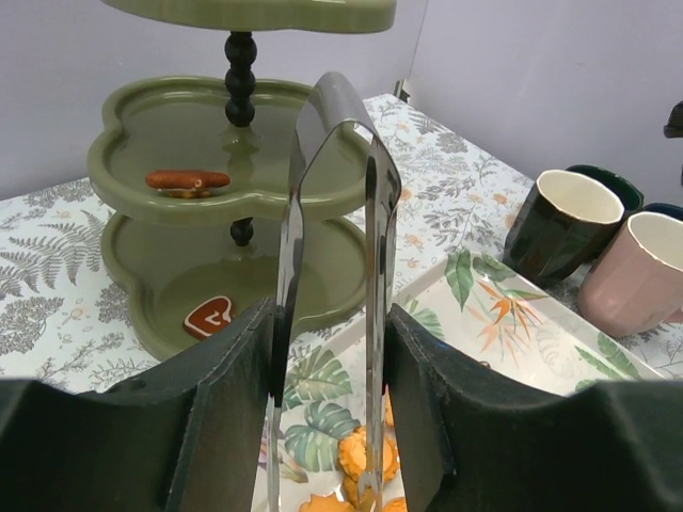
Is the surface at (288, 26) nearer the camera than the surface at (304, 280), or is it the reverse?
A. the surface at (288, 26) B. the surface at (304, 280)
A. the surface at (288, 26)
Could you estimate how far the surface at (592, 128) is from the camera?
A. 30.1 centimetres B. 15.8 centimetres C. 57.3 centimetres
C. 57.3 centimetres
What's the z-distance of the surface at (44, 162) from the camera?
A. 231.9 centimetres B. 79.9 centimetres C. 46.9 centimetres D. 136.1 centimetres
C. 46.9 centimetres
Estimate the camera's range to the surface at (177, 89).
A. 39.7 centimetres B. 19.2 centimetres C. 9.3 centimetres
A. 39.7 centimetres
